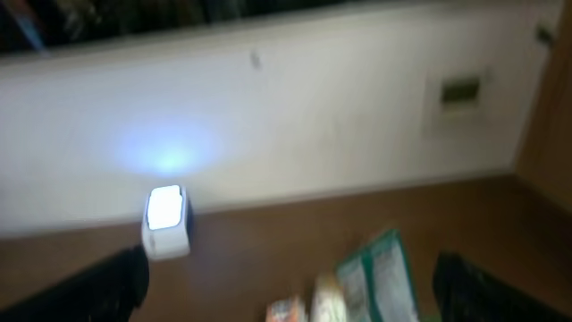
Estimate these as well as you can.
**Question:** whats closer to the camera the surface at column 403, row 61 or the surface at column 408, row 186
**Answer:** surface at column 403, row 61

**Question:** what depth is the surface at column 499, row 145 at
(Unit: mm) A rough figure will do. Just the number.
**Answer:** 667

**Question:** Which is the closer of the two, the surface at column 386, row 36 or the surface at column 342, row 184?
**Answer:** surface at column 386, row 36

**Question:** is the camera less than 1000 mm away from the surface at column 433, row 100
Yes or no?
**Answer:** yes

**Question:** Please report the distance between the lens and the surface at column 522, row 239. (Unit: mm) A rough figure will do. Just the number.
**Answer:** 520

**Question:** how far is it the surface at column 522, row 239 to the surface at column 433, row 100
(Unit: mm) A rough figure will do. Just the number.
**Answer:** 304

